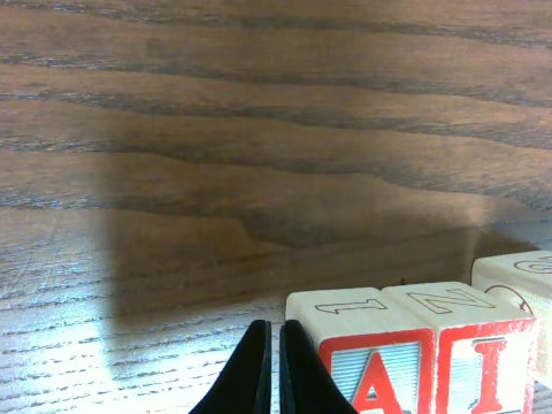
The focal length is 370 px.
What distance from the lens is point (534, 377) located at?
0.103m

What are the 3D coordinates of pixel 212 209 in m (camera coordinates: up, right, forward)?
(-0.001, -0.018, 0.103)

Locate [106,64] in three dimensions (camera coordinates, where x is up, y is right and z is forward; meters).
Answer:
(0.036, -0.043, 0.093)

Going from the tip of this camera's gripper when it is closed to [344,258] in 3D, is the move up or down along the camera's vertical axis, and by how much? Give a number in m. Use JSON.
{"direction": "up", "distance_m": 0.018}

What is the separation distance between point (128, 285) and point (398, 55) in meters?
0.101

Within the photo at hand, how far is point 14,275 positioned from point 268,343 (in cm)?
6.7

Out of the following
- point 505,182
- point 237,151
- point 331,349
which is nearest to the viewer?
point 331,349

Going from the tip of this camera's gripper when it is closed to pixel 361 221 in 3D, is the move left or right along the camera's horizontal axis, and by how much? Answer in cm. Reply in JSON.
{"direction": "right", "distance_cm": 2.8}

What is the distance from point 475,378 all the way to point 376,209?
51mm

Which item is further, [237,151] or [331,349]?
[237,151]

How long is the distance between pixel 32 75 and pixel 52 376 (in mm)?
78

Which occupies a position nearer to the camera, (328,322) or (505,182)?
(328,322)

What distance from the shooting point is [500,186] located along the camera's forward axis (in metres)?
0.123

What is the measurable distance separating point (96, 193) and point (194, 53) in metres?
0.045

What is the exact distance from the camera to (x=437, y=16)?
111mm

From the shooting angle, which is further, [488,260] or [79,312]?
[488,260]

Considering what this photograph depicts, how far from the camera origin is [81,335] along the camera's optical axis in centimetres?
9.9

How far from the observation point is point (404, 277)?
119mm

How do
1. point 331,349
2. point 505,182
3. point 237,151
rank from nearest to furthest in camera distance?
point 331,349 < point 237,151 < point 505,182

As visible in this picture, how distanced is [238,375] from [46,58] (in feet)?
0.282

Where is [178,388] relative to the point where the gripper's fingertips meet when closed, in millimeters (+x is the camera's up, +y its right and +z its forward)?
(-18, -26, 12)

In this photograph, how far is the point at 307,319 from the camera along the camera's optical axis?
9.2cm

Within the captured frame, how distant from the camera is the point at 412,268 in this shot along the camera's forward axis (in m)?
0.119

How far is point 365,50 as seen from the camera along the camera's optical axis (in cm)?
10.7

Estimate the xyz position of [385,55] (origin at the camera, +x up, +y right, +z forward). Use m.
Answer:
(0.044, 0.032, 0.109)

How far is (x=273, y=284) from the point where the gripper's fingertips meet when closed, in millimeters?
18

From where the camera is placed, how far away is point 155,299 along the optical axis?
0.336 feet
